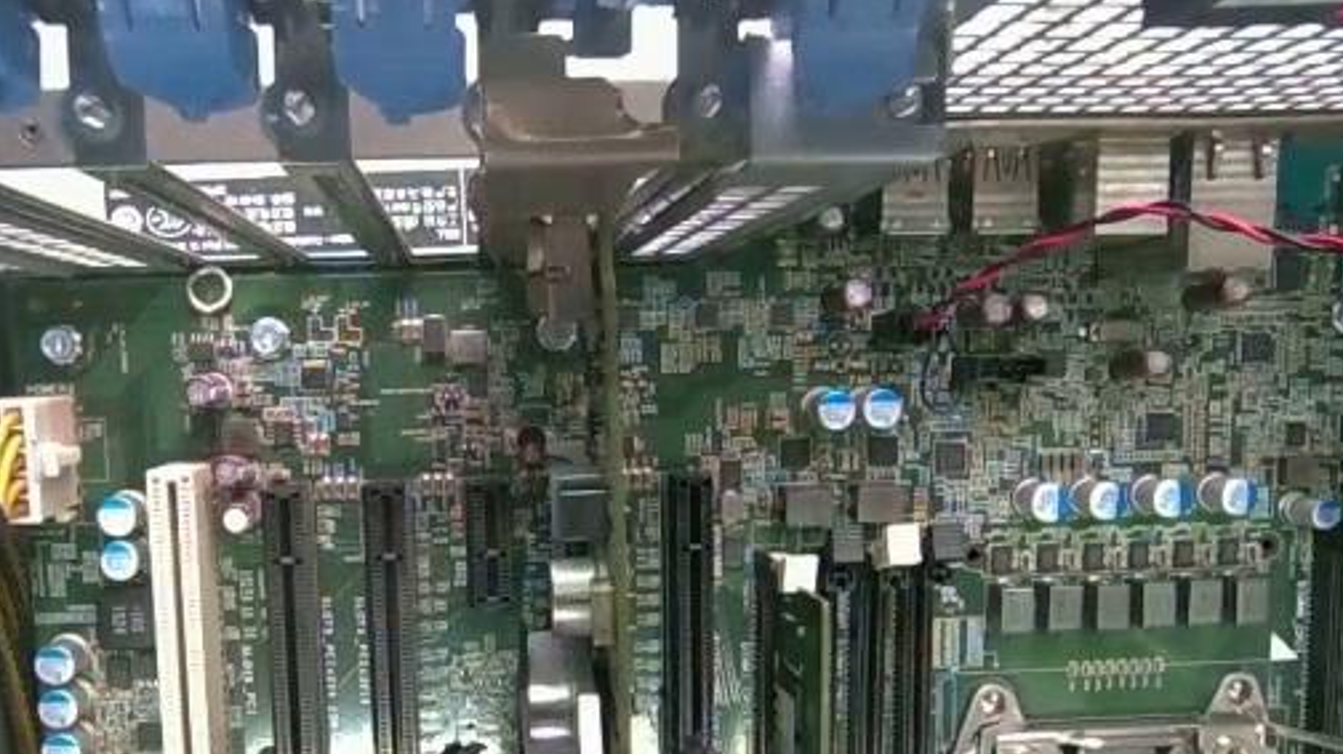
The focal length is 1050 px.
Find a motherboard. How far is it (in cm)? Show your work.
Location: (947, 603)
Edge pixels: (41, 701), (1314, 613)
Apparent size = sqrt((1314 - 41)^2 + (701 - 613)^2) = 1276 px
Physical size ≈ 27.2 cm
Distance from the camera = focal length * physical size / apparent size = 1050 * 27.2 / 1276 = 22.4 cm
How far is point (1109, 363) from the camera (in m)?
0.22
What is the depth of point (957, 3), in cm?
11.6
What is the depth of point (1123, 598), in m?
0.22
